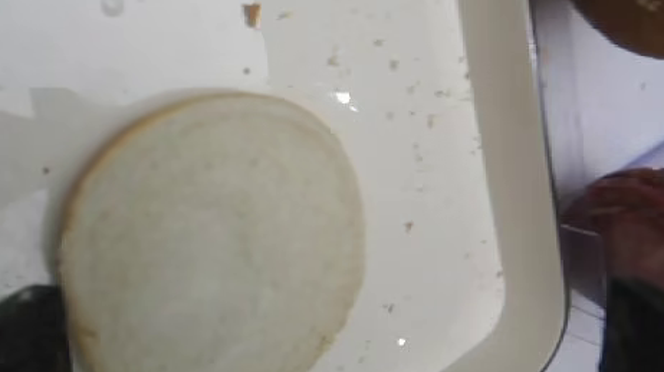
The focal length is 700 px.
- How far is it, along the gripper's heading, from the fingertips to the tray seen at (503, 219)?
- roughly 14.5 centimetres
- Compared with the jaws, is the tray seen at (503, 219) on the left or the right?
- right
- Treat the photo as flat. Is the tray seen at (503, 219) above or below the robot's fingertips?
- above
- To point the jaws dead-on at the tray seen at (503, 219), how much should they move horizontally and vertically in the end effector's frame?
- right: 6.7 centimetres, down: 4.8 centimetres
